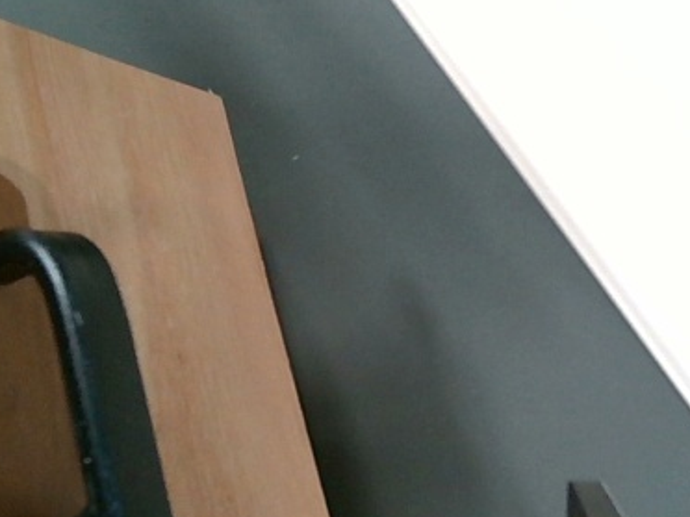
Can you tell how far the point at [475, 182] is from the camera?
[A] 15.0 in
[B] 5.0 in
[C] 8.7 in
A
Depth reading at the point at [175, 347]?
[A] 6.0 in
[B] 14.3 in
[C] 9.2 in
C
Depth of the point at [605, 175] from the viewer?
[A] 6.8 in
[B] 13.7 in
B
How much farther than the point at [95, 163] is the point at [349, 151] from the camera?
[A] 3.6 in
[B] 2.6 in
[C] 5.1 in
[D] 7.2 in
D
